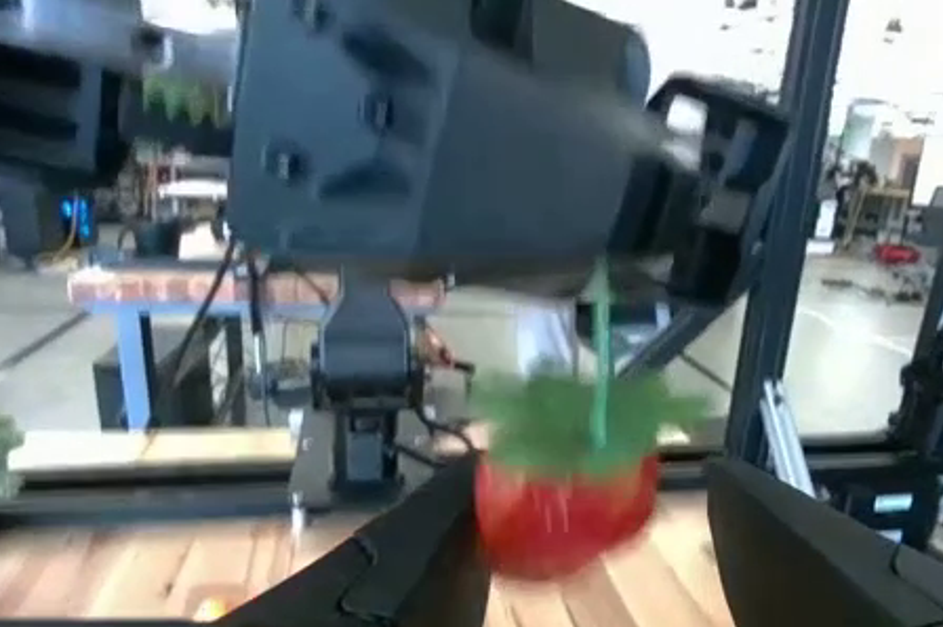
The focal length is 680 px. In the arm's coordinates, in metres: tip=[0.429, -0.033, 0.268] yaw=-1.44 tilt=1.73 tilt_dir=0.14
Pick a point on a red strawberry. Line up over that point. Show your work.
Red strawberry: at (565, 512)
Spot straight below the gripper: (605, 496)
Gap right in the image ≈ -0.007 m
Gap up in the image ≈ -0.013 m
Image right, in the arm's axes = (cos(yaw), sin(yaw)) = (cos(-1.44), sin(-1.44)) = (0.130, -0.991)
Image up, in the arm's axes = (-sin(yaw), cos(yaw)) = (0.991, 0.130)
Move = gap right * image right + gap up * image up = -0.007 * (0.130, -0.991) + (-0.013) * (0.991, 0.130) = (-0.014, 0.005) m
Goal = tip + move = (0.429, -0.033) + (-0.014, 0.005) = (0.415, -0.028) m
Length of the move = sqrt((-0.014)^2 + 0.005^2) = 0.015 m
Lined up to begin with (within 0.02 m)? 0.015 < 0.02, so yes
